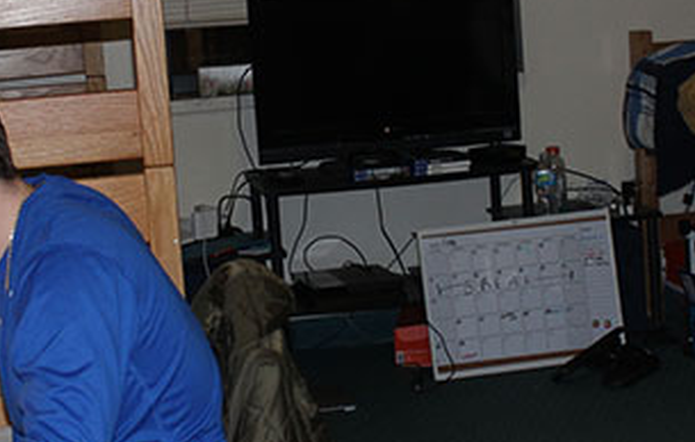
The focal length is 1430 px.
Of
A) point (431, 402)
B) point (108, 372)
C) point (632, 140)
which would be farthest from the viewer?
point (632, 140)

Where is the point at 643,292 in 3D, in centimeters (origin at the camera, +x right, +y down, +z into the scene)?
(100, 24, 481)

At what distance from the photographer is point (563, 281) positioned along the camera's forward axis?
14.8ft

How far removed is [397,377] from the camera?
456 centimetres

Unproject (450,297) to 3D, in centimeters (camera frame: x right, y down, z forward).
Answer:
(32, 24, 447)

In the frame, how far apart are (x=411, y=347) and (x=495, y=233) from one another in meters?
0.45

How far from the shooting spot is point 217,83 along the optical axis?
5.22 m

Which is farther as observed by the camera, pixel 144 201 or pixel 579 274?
pixel 579 274

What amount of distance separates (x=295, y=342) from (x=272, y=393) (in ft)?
11.1

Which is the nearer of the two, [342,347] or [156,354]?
[156,354]

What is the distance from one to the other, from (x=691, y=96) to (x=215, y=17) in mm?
1700

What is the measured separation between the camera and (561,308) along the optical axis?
178 inches

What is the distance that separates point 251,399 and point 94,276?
226 mm

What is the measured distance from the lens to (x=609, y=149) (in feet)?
17.7

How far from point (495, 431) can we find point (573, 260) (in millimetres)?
844

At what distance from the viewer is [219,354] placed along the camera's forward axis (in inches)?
75.1

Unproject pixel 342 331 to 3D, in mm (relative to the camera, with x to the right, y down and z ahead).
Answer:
(-16, 396, 5092)

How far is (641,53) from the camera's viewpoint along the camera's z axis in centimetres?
513

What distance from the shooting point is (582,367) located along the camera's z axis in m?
4.45

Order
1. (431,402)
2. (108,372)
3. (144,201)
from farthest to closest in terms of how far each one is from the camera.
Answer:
1. (431,402)
2. (144,201)
3. (108,372)

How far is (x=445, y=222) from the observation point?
5343mm

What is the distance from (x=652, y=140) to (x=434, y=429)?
4.91 feet
